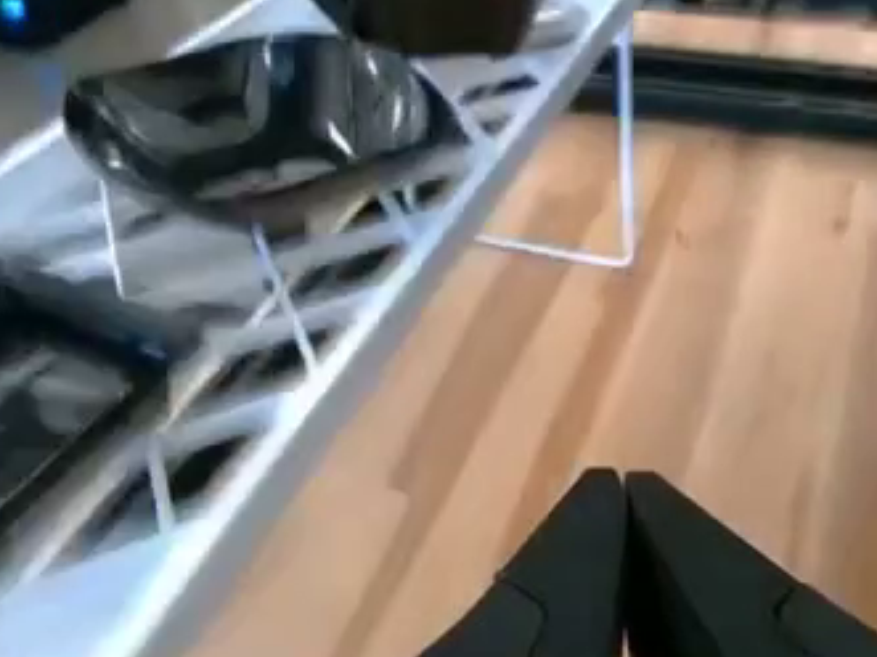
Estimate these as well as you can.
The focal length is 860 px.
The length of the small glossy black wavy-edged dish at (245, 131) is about 0.07 metres.
